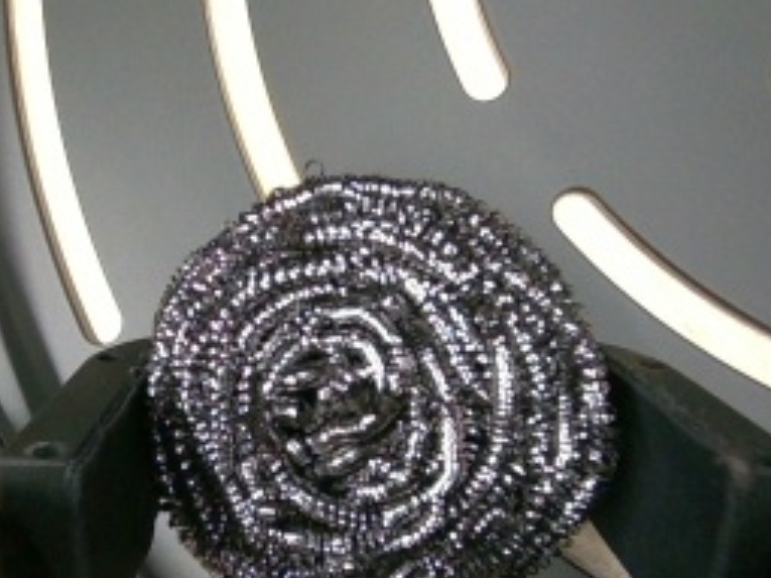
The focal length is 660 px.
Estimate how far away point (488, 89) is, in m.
0.115
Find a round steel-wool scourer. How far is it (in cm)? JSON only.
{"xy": [379, 373], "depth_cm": 6.5}
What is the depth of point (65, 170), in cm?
12.6
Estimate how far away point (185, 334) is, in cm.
7.1
